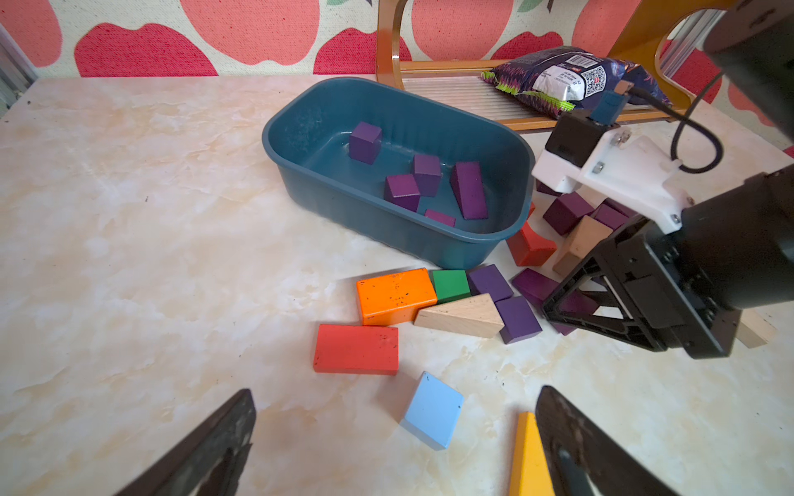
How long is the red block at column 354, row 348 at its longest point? 2 inches.
